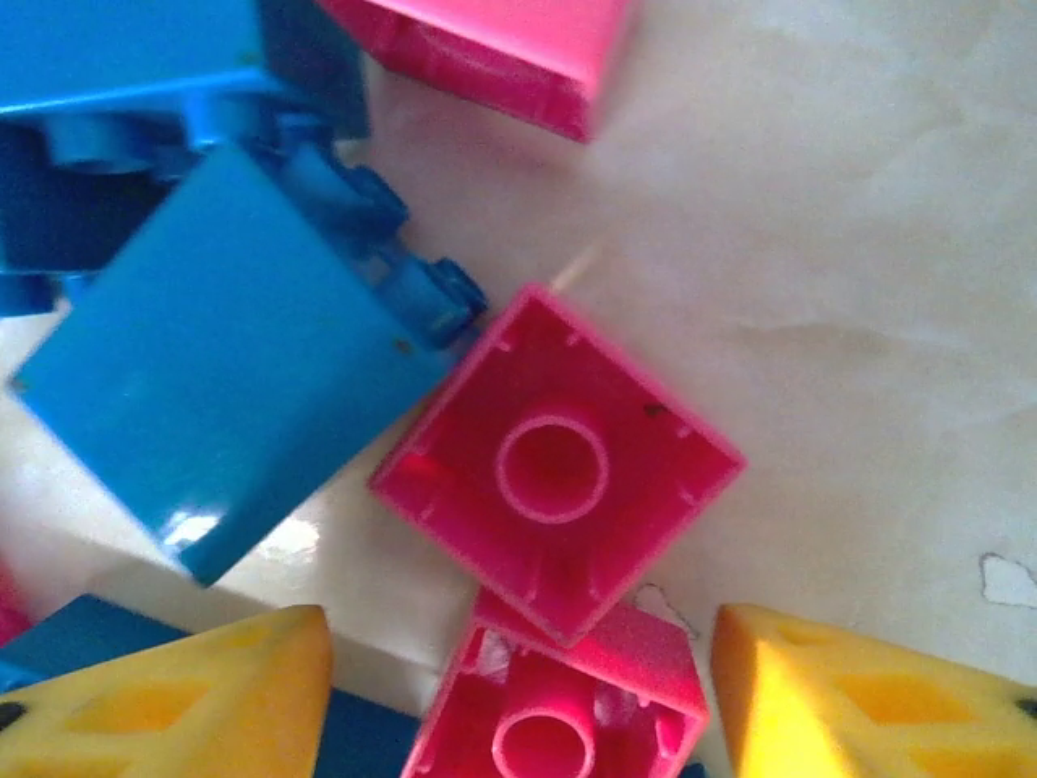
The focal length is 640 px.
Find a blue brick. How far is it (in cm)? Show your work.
Pixel: (264, 328)
Endpoints: (143, 227), (355, 453)
Apparent size = sqrt((355 - 143)^2 + (453 - 227)^2) = 310 px
Real size: about 3.1 cm
Distance = focal length * real size / apparent size = 640 * 3.1 / 310 = 6.4 cm
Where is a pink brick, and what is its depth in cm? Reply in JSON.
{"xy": [553, 465], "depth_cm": 8.2}
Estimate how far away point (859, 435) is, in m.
0.092
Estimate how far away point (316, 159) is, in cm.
6.5
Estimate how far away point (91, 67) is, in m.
0.061
